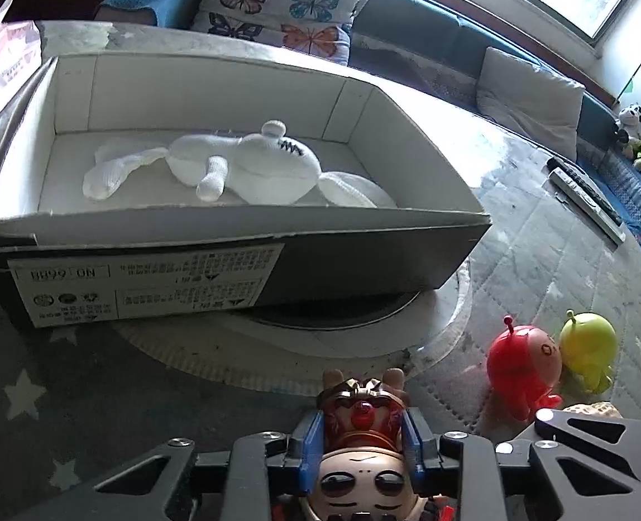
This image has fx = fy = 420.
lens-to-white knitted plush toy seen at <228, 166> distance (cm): 24.6
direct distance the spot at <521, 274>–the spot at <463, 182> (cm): 13.2
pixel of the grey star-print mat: <27, 401>
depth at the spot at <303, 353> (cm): 22.0
